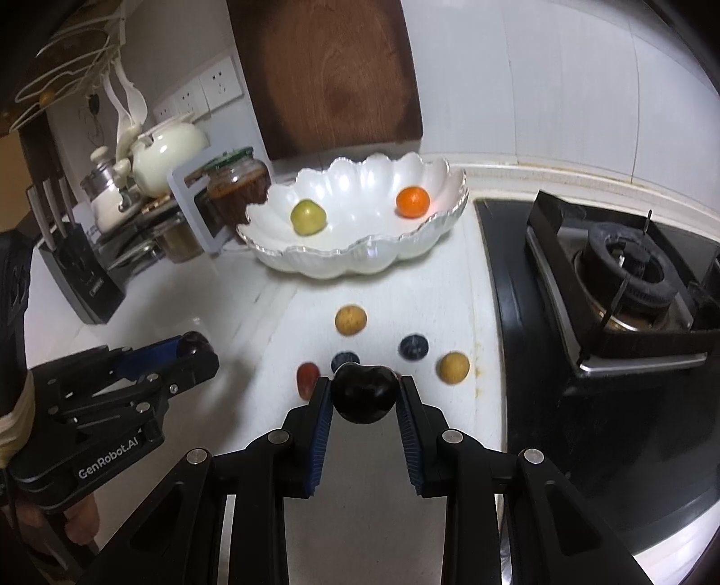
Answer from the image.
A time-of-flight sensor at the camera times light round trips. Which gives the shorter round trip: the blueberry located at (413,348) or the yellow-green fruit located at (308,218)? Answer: The blueberry.
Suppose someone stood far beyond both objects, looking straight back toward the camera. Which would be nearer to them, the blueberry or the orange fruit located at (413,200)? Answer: The orange fruit.
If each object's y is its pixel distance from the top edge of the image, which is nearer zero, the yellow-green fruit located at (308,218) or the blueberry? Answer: The yellow-green fruit.
